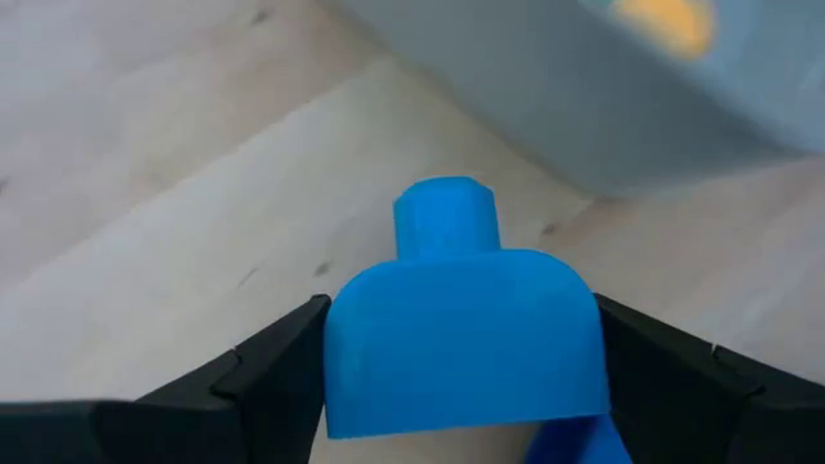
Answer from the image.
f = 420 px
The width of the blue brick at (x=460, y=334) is 5.8 centimetres.
